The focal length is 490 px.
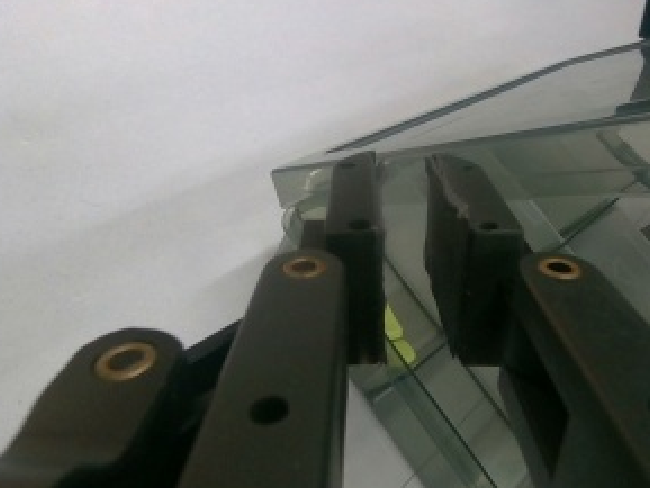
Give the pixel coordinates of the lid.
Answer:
(594, 115)

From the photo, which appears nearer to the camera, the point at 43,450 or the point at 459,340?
the point at 43,450

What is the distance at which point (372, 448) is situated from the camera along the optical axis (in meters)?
0.173

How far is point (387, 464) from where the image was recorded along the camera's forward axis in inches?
6.76

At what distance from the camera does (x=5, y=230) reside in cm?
17.0

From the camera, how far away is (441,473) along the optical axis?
16.8cm

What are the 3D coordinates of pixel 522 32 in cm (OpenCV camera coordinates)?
(15.0, -16.0, 35.3)

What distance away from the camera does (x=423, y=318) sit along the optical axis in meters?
0.202

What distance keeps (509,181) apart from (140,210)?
0.136 meters

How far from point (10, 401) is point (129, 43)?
15.5cm

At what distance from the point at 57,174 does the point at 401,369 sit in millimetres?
141

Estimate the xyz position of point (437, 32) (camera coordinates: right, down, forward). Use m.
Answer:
(0.074, -0.139, 0.313)

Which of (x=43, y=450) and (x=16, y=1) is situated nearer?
(x=43, y=450)

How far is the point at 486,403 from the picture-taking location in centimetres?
19.4

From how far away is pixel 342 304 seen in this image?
0.235 ft

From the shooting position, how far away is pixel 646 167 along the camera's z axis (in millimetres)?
89

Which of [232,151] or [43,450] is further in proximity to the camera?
[232,151]

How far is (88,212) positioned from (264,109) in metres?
0.092
